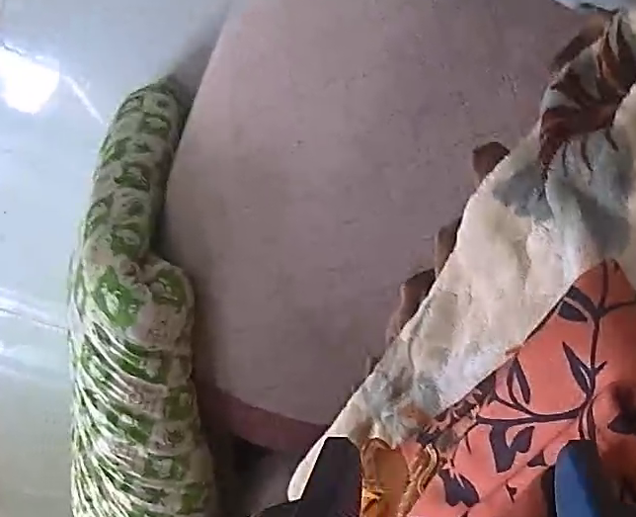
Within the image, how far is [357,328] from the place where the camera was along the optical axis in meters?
0.490

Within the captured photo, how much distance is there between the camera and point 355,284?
470mm

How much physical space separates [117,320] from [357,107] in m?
0.253

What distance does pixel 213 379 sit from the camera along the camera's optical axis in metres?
0.565

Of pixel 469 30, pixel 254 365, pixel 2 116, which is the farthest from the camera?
pixel 2 116

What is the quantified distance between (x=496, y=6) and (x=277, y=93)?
0.169 metres

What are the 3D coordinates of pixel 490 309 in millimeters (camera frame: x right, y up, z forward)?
(96, -29, 330)

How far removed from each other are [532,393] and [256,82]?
32.0 centimetres

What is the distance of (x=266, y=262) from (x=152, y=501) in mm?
276

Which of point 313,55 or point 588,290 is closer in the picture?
point 588,290

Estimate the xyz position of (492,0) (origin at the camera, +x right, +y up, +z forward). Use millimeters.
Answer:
(103, 164, 349)

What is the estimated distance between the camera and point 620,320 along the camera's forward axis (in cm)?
19.7

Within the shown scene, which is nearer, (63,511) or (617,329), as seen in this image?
(617,329)

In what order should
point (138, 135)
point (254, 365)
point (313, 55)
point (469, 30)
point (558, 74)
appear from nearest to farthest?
point (558, 74)
point (469, 30)
point (313, 55)
point (254, 365)
point (138, 135)

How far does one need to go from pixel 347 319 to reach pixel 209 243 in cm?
13.3

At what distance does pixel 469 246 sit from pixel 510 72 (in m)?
0.121

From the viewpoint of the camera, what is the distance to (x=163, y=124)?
645 millimetres

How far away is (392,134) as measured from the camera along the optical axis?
0.409 m

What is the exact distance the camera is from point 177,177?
56.0 cm

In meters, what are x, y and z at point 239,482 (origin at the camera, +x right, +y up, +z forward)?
(-0.095, -0.246, 0.646)

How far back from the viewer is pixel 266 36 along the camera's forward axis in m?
0.434

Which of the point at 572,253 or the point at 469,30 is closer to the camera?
the point at 572,253

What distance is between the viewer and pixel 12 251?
871 millimetres
